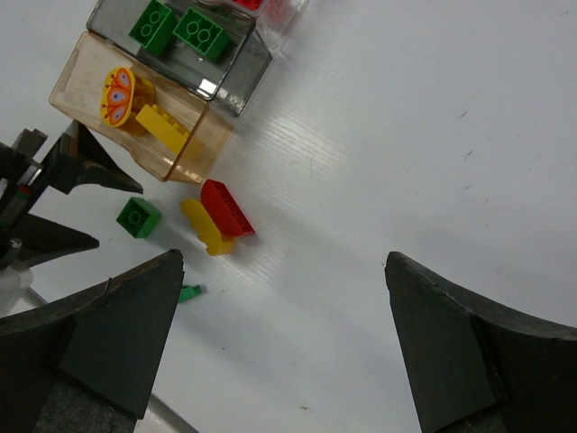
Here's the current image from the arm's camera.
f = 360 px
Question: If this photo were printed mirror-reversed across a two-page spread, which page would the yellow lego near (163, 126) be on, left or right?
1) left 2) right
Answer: 2) right

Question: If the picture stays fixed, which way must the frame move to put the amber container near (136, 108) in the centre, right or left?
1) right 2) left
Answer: 2) left

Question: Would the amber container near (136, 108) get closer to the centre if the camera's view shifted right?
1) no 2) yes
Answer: 1) no

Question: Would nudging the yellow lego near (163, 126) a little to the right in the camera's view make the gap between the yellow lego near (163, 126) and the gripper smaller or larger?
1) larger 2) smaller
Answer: 2) smaller

